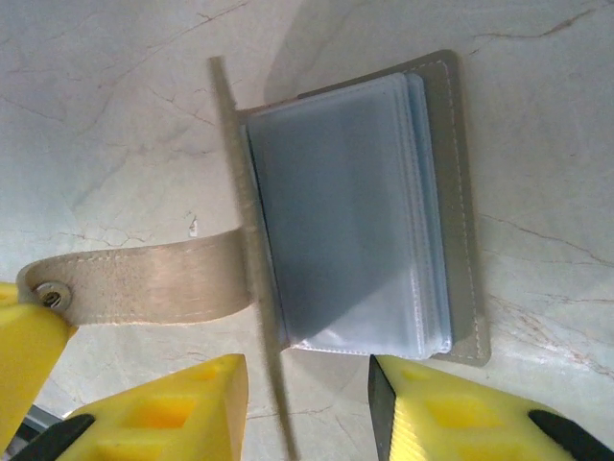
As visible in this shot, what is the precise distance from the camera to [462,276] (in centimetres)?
12.9

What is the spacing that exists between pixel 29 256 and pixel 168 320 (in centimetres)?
21.9

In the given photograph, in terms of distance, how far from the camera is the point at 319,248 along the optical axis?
141 mm

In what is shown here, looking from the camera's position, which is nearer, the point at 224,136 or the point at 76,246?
the point at 224,136

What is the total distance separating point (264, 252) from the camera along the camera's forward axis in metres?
0.151

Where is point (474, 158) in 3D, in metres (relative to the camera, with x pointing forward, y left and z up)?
(0.123, -0.056, 0.024)

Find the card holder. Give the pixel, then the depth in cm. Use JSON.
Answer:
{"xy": [460, 192], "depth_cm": 12.7}

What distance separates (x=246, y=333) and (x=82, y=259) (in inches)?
3.89

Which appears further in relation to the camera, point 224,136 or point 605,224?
point 224,136

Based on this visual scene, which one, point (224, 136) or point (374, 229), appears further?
point (224, 136)

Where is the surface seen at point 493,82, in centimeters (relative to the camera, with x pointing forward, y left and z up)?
(11.6, -5.9, 4.6)

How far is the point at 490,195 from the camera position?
0.123 meters

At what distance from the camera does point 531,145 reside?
115 millimetres

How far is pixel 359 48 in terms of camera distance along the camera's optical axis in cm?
13.2

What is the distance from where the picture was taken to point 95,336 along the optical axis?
24.3 centimetres

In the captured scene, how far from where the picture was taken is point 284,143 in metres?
0.138

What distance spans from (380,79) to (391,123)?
0.015 meters

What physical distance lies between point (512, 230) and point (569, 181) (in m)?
0.021
